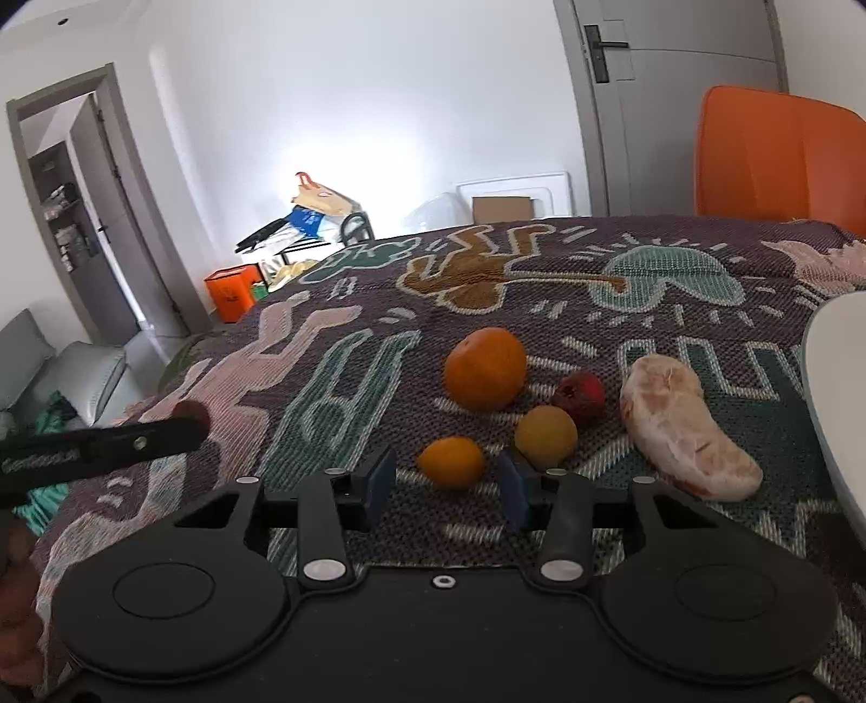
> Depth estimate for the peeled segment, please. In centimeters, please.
about 14 centimetres
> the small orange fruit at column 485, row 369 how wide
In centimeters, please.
about 4 centimetres
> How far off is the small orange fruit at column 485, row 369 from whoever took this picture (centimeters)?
about 18 centimetres
